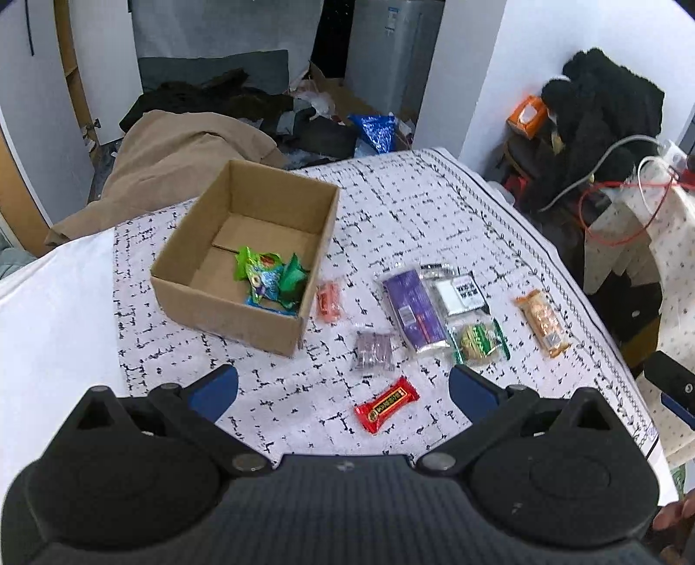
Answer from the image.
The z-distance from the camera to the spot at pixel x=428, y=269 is 411 mm.
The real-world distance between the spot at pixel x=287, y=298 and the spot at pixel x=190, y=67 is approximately 1709 mm.
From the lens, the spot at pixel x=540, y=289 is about 429 mm away.
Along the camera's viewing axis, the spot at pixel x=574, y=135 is 619 mm out.
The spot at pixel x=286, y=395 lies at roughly 323 mm from the camera.
